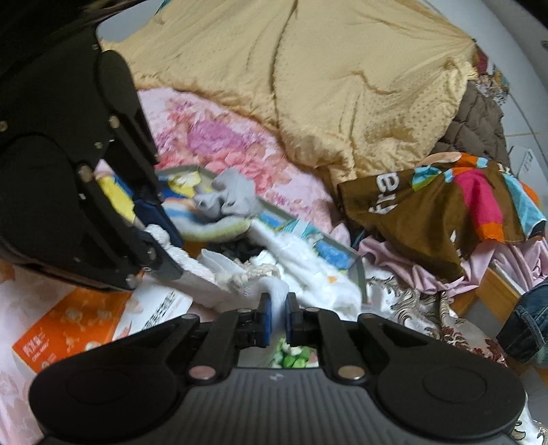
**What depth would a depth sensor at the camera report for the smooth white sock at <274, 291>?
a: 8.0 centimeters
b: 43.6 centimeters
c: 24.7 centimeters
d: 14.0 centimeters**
d

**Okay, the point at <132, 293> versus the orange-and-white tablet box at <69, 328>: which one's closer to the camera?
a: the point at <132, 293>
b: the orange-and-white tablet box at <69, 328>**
b

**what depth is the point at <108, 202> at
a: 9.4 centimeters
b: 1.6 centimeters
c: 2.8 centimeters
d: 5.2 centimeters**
a

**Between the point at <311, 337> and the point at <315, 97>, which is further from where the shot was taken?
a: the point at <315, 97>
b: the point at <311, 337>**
a

